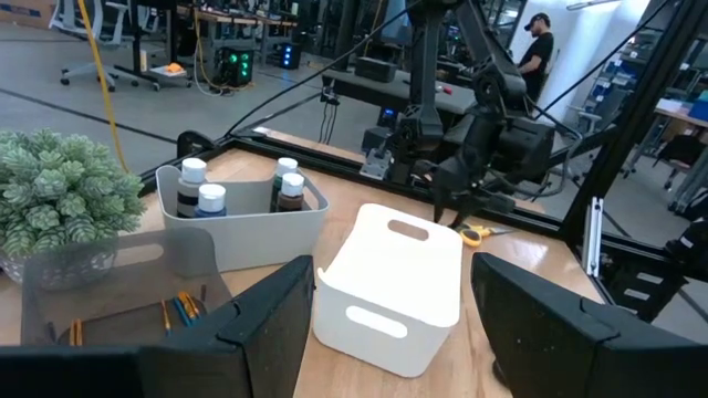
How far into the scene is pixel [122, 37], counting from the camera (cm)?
347.7 cm
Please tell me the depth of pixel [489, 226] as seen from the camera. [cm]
70.4 cm
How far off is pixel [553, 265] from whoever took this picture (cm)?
61.9 cm
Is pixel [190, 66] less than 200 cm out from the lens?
No
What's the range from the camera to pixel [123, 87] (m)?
3.628 m
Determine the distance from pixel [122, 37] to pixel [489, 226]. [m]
4.130 m
